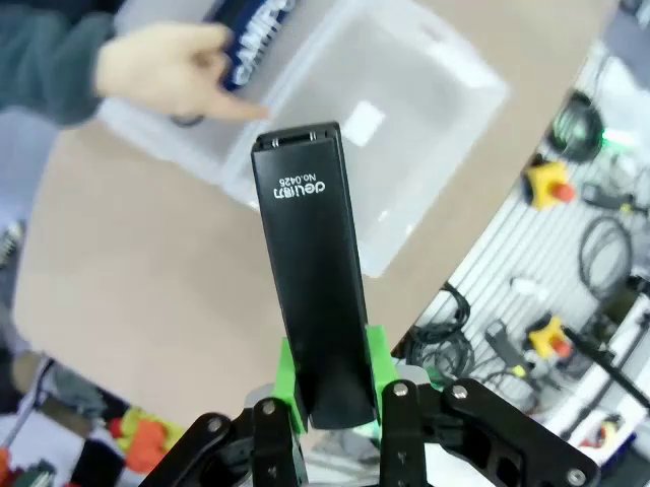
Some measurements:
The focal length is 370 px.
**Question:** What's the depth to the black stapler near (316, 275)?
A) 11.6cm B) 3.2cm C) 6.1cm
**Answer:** A)

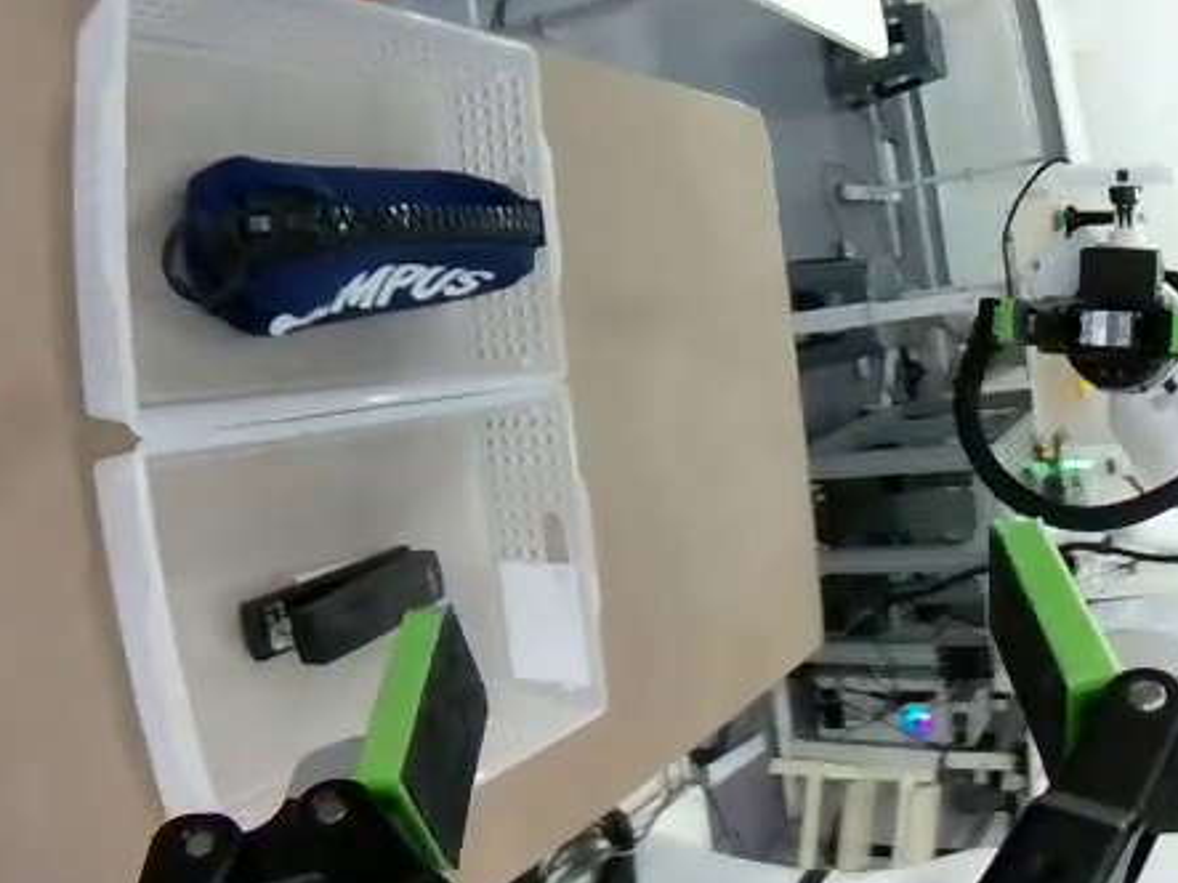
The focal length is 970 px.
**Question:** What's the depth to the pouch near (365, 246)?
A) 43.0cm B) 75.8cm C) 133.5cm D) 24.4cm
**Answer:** A)

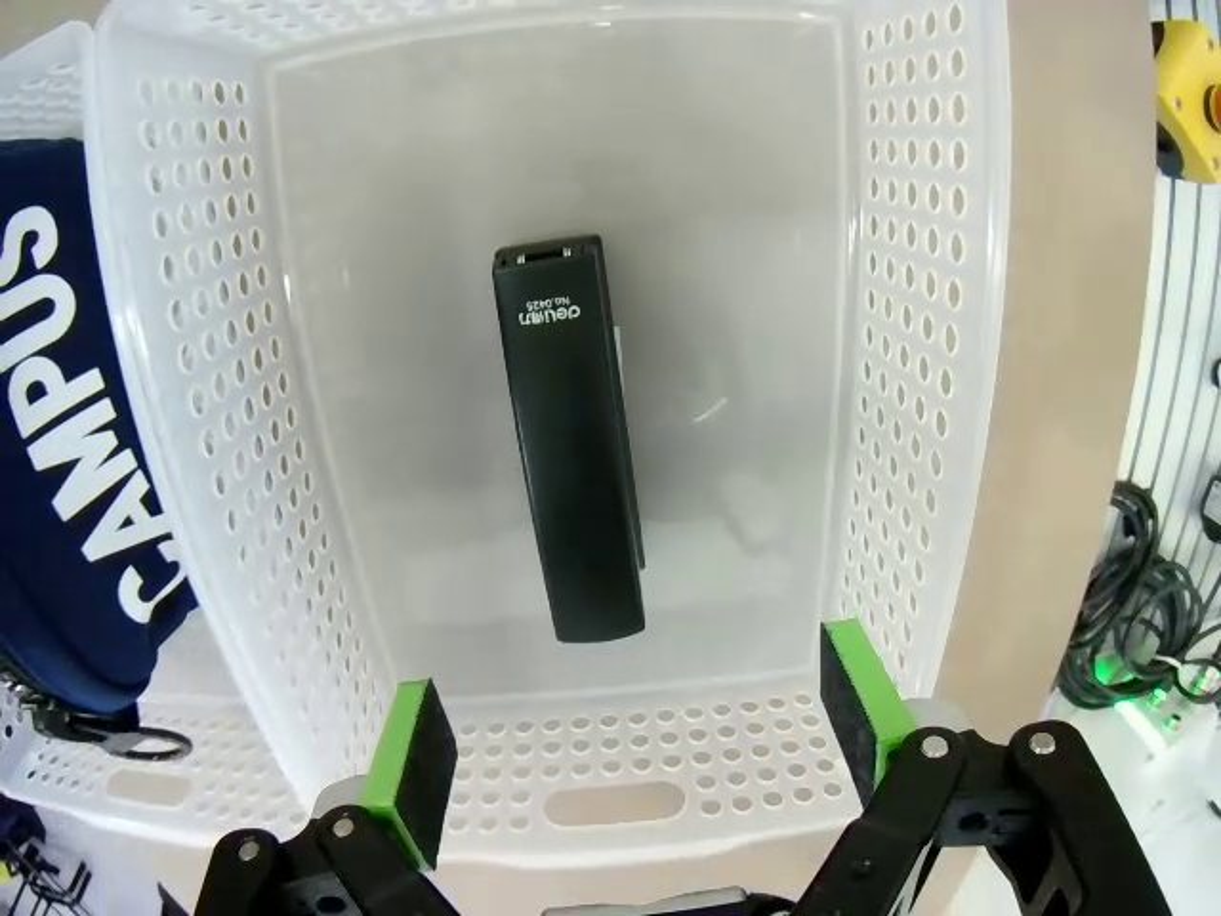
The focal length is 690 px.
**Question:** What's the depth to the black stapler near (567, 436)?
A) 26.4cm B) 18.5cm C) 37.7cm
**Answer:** B)

